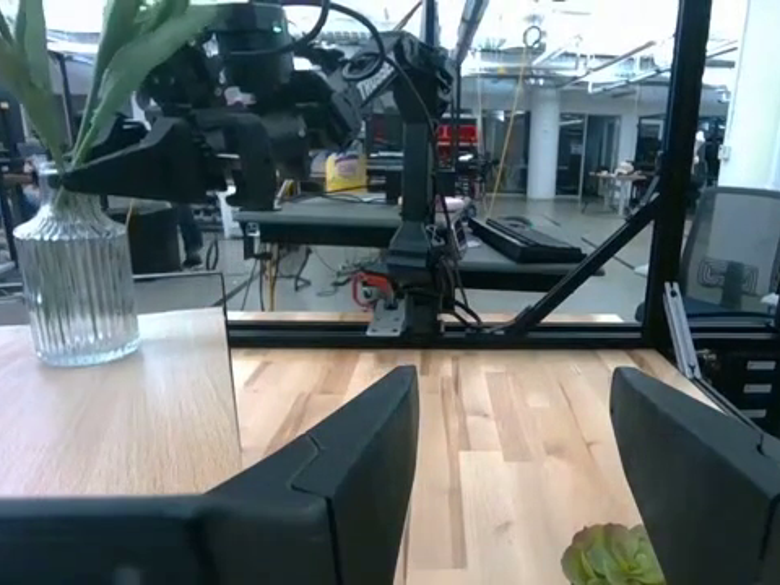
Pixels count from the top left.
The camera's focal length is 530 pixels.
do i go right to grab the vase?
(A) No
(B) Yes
A
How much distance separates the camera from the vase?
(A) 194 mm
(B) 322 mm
B
